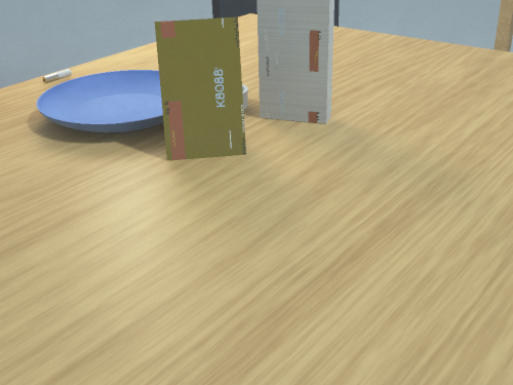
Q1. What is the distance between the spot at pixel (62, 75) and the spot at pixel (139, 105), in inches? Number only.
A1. 7.3

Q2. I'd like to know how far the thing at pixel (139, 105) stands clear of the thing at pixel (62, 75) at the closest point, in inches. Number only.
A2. 3.4

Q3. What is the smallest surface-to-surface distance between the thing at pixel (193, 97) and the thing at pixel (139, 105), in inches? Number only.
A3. 1.1

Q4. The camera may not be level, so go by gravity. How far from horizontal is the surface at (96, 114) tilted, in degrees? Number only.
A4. 0

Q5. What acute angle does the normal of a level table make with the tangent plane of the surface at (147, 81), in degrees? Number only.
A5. 55

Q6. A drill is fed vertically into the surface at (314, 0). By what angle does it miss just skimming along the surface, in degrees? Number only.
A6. 0

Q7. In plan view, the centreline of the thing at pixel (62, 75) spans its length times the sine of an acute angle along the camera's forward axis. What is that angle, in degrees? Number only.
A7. 53

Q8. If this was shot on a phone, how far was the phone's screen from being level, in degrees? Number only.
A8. 62

